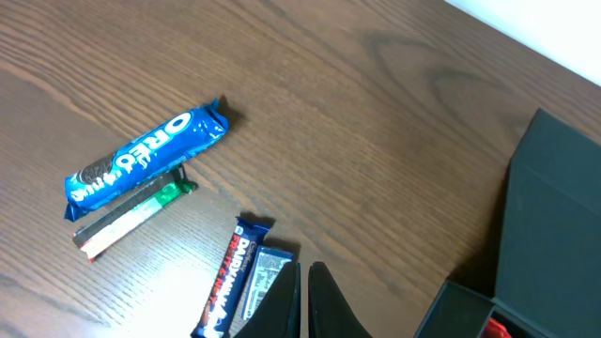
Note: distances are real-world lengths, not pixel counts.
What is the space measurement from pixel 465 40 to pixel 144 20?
0.40 meters

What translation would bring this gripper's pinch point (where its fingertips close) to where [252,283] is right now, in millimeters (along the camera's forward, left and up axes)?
(222, 52, -85)

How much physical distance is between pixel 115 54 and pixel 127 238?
217 mm

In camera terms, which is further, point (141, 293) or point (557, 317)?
point (141, 293)

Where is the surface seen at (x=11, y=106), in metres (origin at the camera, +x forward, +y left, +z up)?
(0.349, 0.337, 0.073)

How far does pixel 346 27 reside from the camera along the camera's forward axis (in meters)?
0.38

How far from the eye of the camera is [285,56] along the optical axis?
1.215 feet

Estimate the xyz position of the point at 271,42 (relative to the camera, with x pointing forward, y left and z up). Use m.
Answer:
(0.372, 0.038, 0.155)

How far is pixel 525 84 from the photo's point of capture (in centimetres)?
37.9

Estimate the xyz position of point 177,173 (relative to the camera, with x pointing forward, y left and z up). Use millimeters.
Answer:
(340, 139, -4)

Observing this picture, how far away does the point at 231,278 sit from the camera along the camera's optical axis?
322 millimetres

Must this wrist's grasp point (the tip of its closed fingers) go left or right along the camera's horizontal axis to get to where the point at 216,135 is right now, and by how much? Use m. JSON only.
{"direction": "left", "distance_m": 0.090}

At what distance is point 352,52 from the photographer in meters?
0.38

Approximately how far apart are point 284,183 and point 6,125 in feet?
1.07

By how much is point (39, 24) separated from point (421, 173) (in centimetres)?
48.8

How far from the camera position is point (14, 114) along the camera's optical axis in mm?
348

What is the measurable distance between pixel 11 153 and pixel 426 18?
0.52 metres

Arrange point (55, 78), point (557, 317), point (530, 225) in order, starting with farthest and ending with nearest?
point (55, 78) → point (530, 225) → point (557, 317)

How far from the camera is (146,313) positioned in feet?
1.08

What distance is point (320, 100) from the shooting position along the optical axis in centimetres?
36.6

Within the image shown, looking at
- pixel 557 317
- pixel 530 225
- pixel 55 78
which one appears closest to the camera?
pixel 557 317

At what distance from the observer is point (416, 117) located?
0.37m

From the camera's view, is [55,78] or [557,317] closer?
[557,317]

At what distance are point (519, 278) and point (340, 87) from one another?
0.27m

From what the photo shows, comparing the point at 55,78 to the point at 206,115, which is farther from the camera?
the point at 55,78

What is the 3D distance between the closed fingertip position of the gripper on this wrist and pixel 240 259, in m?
0.25

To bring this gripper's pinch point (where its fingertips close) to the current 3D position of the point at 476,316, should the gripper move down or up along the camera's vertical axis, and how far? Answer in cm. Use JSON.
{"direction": "down", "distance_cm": 10.3}
